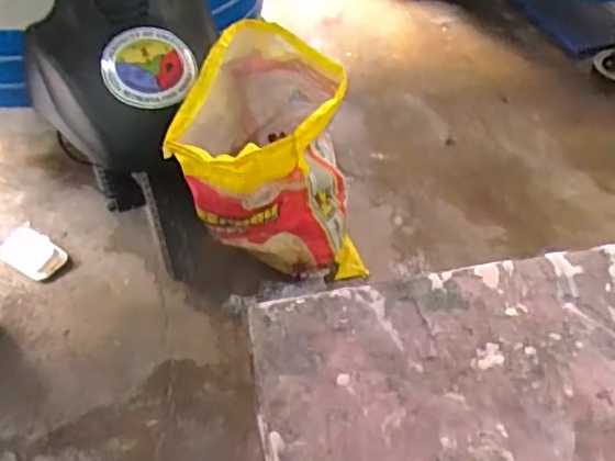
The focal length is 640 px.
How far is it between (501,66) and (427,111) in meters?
0.398

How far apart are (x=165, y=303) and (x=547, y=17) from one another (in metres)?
1.822

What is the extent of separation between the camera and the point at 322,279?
5.622 ft

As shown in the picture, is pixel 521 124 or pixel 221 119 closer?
pixel 221 119

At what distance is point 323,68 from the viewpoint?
127.0cm

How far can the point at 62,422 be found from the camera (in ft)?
4.745

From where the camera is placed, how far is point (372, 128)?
216.8 cm

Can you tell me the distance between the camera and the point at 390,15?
8.764 ft

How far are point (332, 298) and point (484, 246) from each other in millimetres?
1005

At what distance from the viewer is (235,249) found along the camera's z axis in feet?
5.362

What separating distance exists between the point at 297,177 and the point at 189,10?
1.618ft

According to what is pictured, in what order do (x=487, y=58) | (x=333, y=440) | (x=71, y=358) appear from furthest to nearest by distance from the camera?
(x=487, y=58), (x=71, y=358), (x=333, y=440)

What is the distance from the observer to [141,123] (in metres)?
1.425

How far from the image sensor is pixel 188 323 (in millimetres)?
1633

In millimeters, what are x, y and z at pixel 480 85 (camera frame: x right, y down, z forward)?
(629, -529, 2328)

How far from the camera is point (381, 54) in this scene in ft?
8.052

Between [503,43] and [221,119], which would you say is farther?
[503,43]

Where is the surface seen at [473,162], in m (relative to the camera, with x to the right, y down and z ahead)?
(0.527, -0.214, 2.029)

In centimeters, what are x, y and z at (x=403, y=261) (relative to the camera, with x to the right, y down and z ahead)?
(27.5, 8.9, 183.0)

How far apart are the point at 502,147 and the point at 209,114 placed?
110.5cm

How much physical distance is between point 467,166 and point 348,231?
45.8cm

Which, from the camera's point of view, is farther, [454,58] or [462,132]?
[454,58]

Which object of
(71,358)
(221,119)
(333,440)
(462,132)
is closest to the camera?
(333,440)
